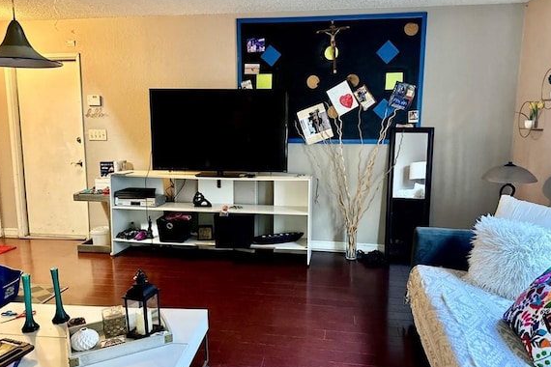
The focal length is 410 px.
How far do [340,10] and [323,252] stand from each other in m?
2.32

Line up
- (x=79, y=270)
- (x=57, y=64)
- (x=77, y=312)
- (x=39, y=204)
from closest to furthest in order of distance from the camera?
(x=77, y=312) < (x=57, y=64) < (x=79, y=270) < (x=39, y=204)

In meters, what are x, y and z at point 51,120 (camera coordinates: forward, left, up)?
(4.40, 2.43, 0.69)

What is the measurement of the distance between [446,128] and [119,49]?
3298 millimetres

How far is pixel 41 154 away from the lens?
4477 millimetres

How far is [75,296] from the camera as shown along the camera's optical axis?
3.05m

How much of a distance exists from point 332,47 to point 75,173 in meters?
3.02

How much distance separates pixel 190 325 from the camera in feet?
6.28

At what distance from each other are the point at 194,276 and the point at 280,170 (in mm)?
1210

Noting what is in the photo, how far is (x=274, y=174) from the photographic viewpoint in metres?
4.08

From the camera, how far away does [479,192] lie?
12.7 feet

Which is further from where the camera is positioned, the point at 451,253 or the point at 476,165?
the point at 476,165

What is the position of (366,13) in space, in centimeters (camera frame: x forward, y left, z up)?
(377, -83, 155)

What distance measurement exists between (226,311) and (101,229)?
200cm

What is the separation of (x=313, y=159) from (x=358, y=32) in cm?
125

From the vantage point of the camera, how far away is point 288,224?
4084 mm

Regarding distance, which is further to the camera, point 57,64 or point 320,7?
point 320,7

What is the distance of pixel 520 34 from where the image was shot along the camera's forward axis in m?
3.63

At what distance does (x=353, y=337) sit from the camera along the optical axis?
2.52m

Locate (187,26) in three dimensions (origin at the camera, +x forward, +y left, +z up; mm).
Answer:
(4021, 871, 1544)

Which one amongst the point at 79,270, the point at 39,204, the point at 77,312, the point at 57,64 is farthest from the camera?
the point at 39,204

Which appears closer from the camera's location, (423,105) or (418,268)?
(418,268)

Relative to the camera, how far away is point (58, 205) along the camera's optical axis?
454cm
